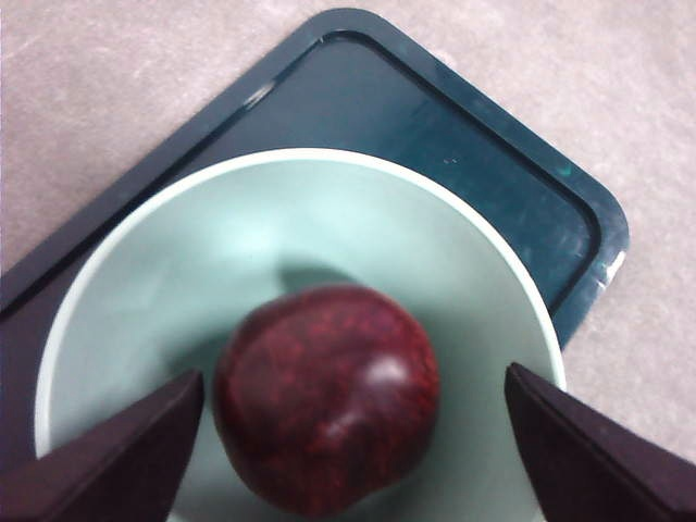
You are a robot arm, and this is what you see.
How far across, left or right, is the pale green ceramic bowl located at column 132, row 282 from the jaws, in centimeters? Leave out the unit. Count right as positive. -5.8
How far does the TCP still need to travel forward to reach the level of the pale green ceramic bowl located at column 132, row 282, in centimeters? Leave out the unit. 1.2
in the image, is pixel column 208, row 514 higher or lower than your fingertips lower
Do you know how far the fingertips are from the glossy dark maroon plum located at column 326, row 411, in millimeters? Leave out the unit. 17
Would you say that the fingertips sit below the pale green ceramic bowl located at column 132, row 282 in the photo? yes
